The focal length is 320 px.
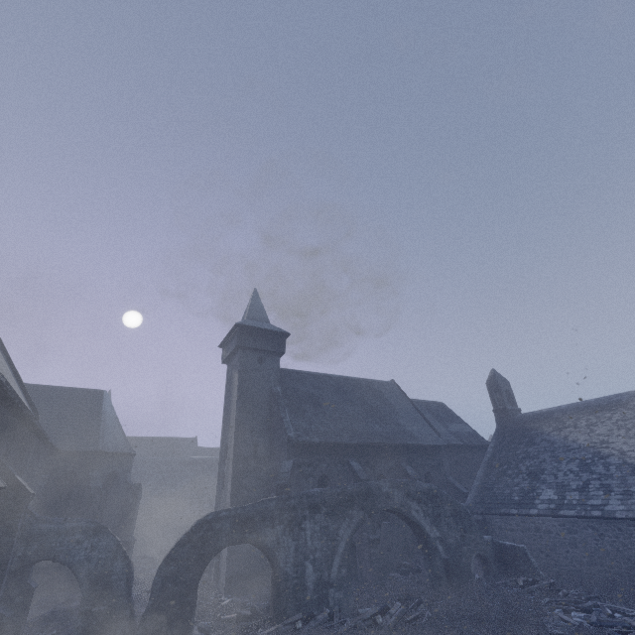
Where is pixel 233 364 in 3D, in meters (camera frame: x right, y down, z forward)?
(-6.14, 3.45, 23.23)

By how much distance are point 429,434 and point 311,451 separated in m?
10.9

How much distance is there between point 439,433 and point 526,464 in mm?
6013

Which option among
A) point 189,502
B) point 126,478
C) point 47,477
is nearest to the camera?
point 47,477

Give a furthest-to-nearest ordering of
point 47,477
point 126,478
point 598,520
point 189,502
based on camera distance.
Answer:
point 189,502, point 126,478, point 47,477, point 598,520

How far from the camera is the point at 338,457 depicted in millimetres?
19828

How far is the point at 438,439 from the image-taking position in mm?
24719

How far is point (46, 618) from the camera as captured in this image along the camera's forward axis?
12.9 meters

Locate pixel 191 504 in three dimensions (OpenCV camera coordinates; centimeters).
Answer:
(-1365, 2034, 3453)

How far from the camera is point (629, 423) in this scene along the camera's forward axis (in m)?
18.4

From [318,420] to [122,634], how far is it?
516 inches

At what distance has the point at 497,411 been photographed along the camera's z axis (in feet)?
86.3

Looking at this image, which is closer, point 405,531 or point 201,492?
point 405,531

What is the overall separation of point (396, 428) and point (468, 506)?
650 cm

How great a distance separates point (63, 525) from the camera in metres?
11.3

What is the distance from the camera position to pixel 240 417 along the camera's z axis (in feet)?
66.9

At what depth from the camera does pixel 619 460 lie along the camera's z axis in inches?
665

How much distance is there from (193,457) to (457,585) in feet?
117

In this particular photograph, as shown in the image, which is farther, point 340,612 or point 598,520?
point 598,520

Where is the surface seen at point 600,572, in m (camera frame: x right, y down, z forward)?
(13.42, 12.11, 15.05)

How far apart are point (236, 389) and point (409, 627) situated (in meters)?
14.7

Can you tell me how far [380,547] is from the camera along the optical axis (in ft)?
56.1
